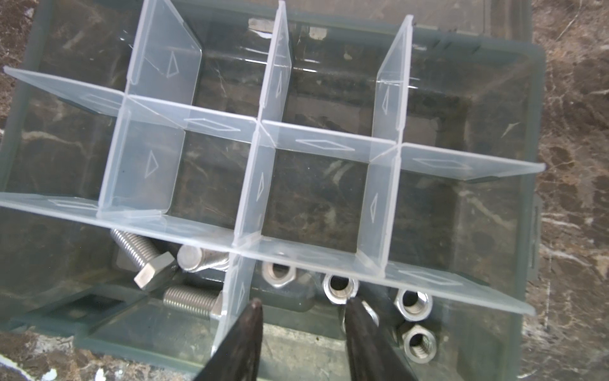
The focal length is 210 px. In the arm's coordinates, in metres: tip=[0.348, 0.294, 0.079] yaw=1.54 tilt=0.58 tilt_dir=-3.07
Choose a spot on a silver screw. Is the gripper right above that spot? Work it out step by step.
Silver screw: at (197, 302)
Going straight down, the gripper lands at: (307, 271)
Gap right in the image ≈ -0.073 m
Gap up in the image ≈ -0.015 m
Image right, in the arm's axes = (cos(yaw), sin(yaw)) = (cos(1.54), sin(1.54)) = (0.031, 1.000)
Image up, in the arm's axes = (-sin(yaw), cos(yaw)) = (-1.000, 0.031)
Move = gap right · image right + gap up · image up = -0.073 · (0.031, 1.000) + (-0.015) · (-1.000, 0.031) = (0.013, -0.073) m
New position = tip + move = (0.348, 0.294) + (0.013, -0.073) = (0.361, 0.221) m
Length of the move = √(0.013² + (-0.073)²) = 0.074 m
Lined up (within 0.02 m)? 0.074 ≥ 0.02, so no
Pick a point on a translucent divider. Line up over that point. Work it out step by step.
Translucent divider: at (79, 91)
Going straight down, the gripper lands at: (307, 271)
Gap right in the image ≈ -0.132 m
Gap up in the image ≈ 0.106 m
Image right, in the arm's axes = (cos(yaw), sin(yaw)) = (cos(1.54), sin(1.54)) = (0.031, 1.000)
Image up, in the arm's axes = (-sin(yaw), cos(yaw)) = (-1.000, 0.031)
Move = gap right · image right + gap up · image up = -0.132 · (0.031, 1.000) + 0.106 · (-1.000, 0.031) = (-0.110, -0.129) m
New position = tip + move = (0.348, 0.294) + (-0.110, -0.129) = (0.238, 0.165) m
Length of the move = √((-0.110)² + (-0.129)²) = 0.170 m
Lined up already (within 0.02 m)? 0.170 ≥ 0.02, so no
